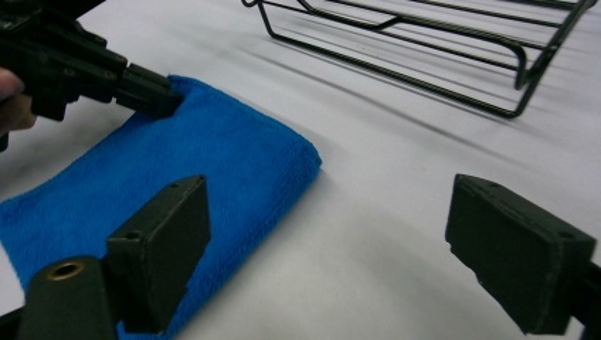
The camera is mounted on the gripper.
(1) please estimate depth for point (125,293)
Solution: about 65 millimetres
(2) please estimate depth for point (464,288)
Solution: about 128 millimetres
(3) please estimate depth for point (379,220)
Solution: about 153 millimetres
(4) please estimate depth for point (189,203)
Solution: about 83 millimetres
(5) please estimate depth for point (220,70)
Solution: about 258 millimetres
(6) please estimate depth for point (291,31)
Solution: about 265 millimetres
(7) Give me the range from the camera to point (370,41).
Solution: about 233 millimetres
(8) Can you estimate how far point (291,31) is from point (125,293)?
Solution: about 249 millimetres
